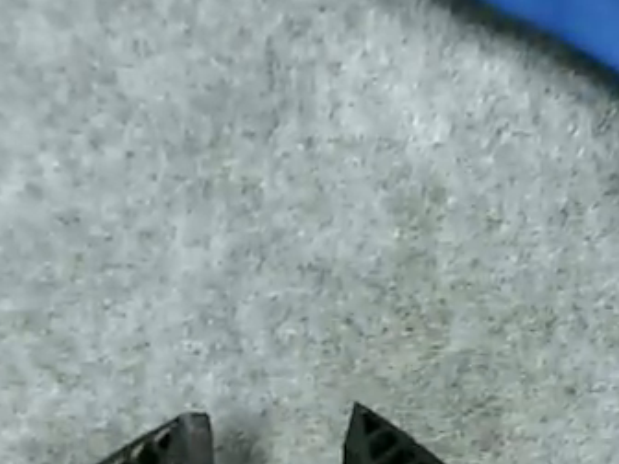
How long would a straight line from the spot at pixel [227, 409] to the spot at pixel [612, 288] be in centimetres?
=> Approximately 7.0 cm.
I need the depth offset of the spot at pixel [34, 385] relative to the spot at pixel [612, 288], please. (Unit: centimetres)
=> Approximately -2.3 cm.
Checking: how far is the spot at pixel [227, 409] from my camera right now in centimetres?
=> Approximately 13.5 cm.
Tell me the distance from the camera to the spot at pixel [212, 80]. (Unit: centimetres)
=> Approximately 12.5 cm.
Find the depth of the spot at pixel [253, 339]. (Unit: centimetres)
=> Approximately 13.4 cm.
